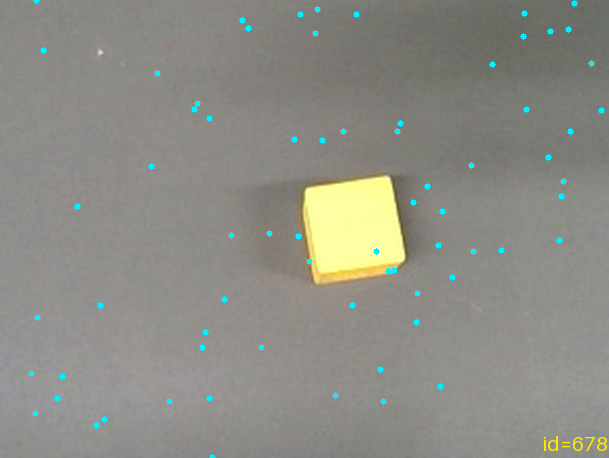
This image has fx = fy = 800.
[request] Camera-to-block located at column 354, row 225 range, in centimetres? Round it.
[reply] 45
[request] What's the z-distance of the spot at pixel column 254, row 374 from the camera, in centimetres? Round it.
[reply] 48
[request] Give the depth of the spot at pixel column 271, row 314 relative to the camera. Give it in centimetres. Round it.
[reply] 49
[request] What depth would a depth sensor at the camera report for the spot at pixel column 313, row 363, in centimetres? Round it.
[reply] 48
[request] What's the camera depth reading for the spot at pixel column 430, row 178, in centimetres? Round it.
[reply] 51
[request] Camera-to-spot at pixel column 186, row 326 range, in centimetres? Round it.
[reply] 49
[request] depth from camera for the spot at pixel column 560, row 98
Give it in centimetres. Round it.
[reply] 52
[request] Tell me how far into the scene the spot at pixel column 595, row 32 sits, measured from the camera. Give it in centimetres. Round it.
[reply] 53
